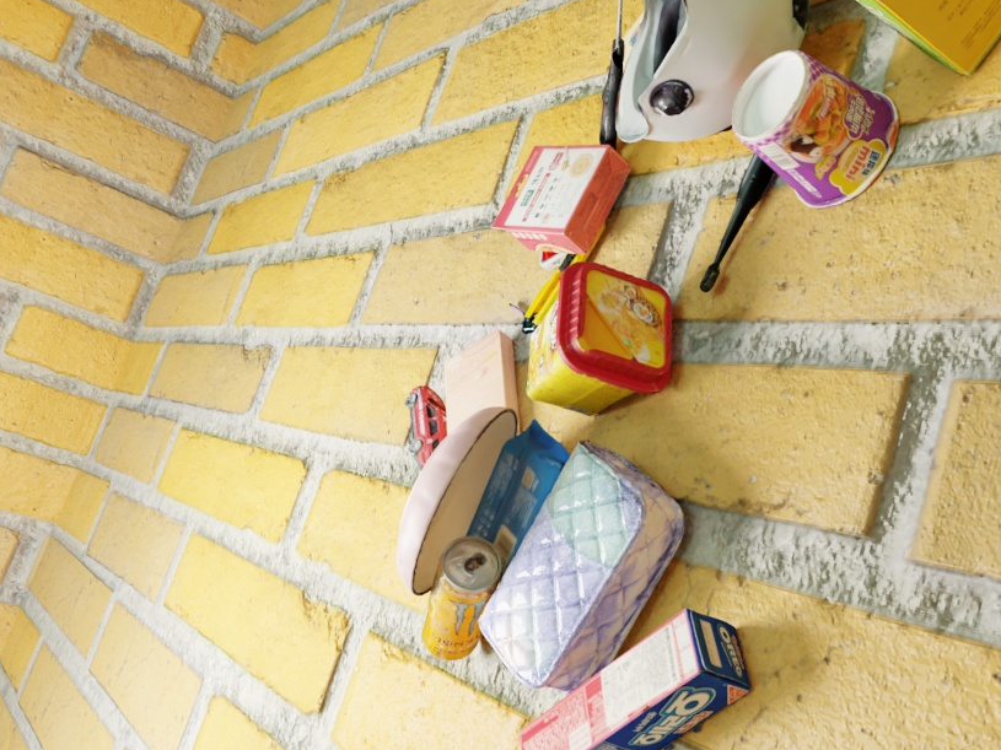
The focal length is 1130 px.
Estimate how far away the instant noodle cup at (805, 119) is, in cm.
92.5
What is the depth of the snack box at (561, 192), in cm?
122.3
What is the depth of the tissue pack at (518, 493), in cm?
105.5
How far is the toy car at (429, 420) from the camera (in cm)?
128.5
